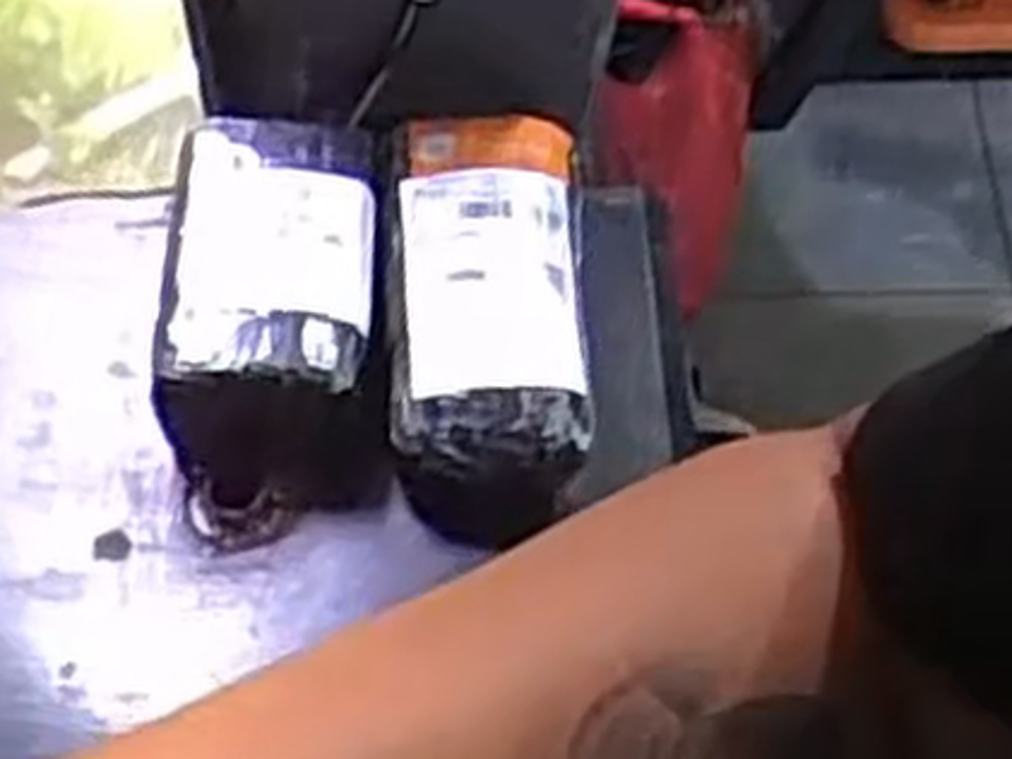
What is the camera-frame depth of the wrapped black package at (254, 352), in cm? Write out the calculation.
Edge pixels: (264, 119), (267, 536)
Physical span across the line of sight: about 24.8 cm
Apparent span = sqrt((267 - 264)^2 + (536 - 119)^2) = 417 px
Focal length: about 1840 px
Distance = focal length * physical span / apparent span = 1840 * 24.8 / 417 = 109.4 cm
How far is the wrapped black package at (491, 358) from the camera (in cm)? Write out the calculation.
Edge pixels: (491, 116), (491, 547)
Physical span across the line of sight: about 25.7 cm
Apparent span = 547 - 116 = 431 px
Distance = focal length * physical span / apparent span = 1840 * 25.7 / 431 = 109.7 cm
